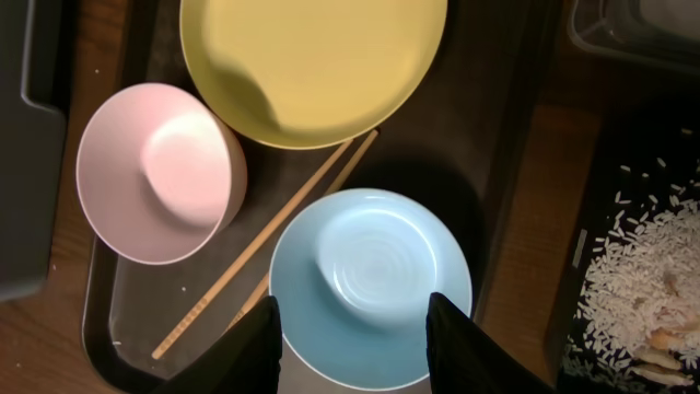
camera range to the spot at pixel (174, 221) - 283 mm
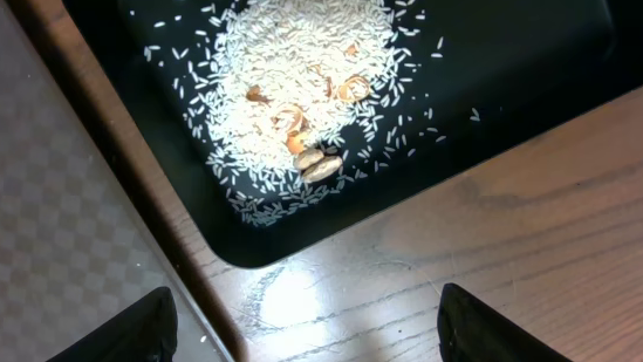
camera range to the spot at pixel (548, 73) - 231 mm
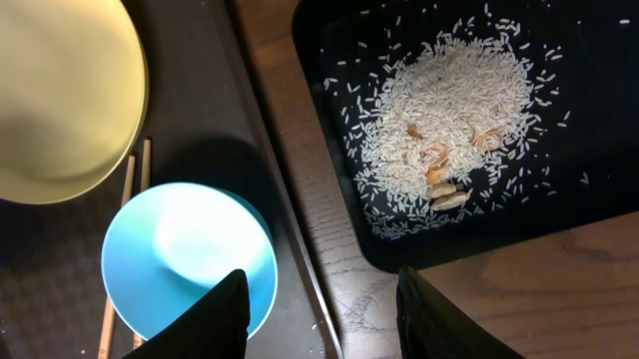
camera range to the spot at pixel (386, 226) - 247 mm
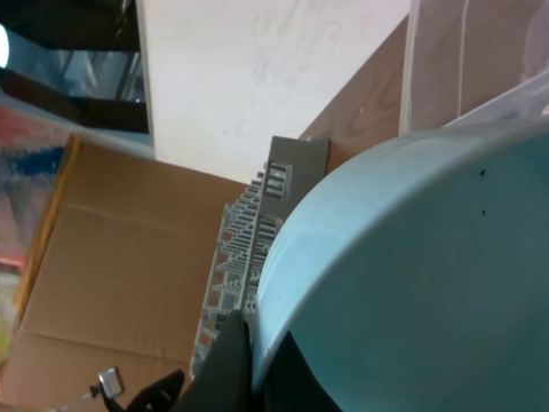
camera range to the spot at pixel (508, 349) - 142 mm
